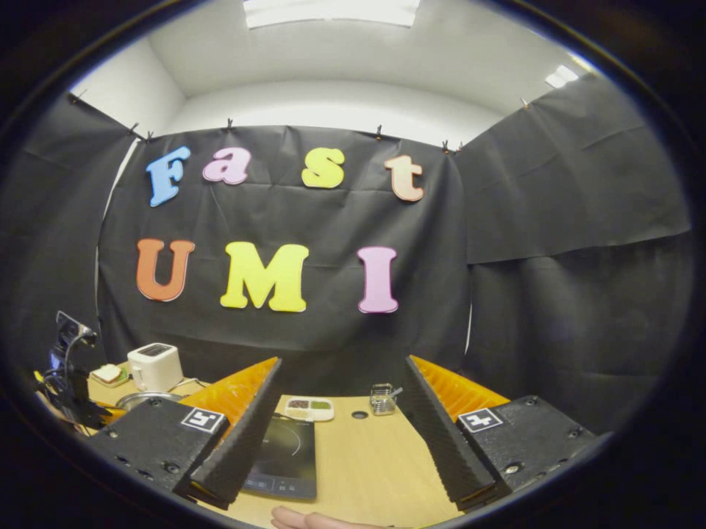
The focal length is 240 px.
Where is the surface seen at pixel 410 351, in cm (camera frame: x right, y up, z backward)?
(25.2, -42.2, -93.1)

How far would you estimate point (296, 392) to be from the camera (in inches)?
33.32

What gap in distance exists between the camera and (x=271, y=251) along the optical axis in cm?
96.0

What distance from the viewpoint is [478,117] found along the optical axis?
71.17 inches

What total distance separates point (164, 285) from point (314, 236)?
73.4 cm

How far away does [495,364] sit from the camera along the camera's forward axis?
71.7 cm

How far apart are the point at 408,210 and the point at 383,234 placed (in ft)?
0.618

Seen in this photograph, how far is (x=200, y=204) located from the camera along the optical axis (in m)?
0.898

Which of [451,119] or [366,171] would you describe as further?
[451,119]

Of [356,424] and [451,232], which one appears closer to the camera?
[356,424]

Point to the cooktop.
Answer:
(284,455)

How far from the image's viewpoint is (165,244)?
2.645 ft

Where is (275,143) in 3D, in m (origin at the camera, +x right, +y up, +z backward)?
(-0.402, 0.736, -1.053)

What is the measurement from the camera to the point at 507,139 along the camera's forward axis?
2.522 feet

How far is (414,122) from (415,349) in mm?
1717

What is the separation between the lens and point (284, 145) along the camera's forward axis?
106.3cm

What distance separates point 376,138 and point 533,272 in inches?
43.97

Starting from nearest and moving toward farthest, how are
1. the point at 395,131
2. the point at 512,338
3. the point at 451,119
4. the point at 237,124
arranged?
the point at 512,338
the point at 237,124
the point at 395,131
the point at 451,119
